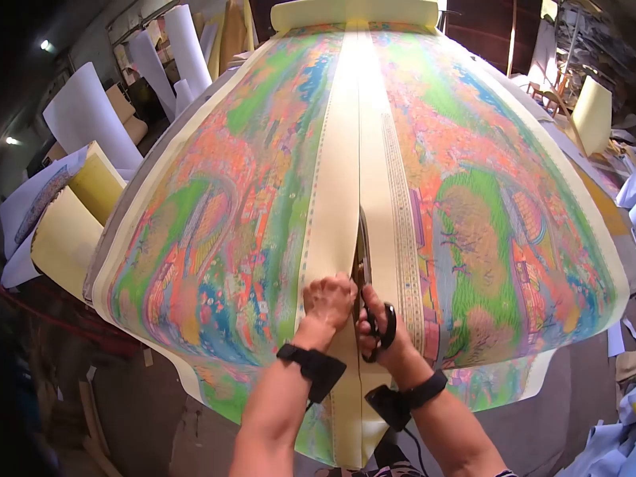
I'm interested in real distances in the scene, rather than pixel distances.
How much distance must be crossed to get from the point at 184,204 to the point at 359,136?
0.495 m

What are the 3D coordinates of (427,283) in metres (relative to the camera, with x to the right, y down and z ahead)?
(0.176, 0.073, 0.366)

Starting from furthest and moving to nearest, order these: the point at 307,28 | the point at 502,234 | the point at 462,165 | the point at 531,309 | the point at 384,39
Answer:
1. the point at 307,28
2. the point at 384,39
3. the point at 462,165
4. the point at 502,234
5. the point at 531,309

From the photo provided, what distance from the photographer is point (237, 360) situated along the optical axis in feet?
1.281

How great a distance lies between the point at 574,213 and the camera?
14.85 inches

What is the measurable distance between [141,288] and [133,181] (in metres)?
0.511

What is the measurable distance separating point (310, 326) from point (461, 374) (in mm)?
627

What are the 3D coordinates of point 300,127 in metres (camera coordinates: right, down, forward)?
(-0.058, -0.318, 0.657)

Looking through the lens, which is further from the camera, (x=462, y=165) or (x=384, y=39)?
(x=384, y=39)

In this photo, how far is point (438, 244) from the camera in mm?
398

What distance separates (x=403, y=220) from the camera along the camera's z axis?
428 mm

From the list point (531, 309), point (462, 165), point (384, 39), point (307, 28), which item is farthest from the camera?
point (307, 28)

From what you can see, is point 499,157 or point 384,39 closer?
point 499,157

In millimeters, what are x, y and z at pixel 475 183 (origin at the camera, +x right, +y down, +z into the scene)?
(355, -130, 470)

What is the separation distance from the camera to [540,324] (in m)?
0.277

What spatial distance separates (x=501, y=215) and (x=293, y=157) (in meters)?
0.507

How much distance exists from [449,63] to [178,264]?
1545 millimetres

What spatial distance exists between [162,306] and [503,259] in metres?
0.678

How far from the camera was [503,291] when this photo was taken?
1.066ft

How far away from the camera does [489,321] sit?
0.305 m

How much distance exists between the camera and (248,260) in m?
0.452

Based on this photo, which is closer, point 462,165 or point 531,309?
point 531,309

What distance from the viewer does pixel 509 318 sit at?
29.9 cm
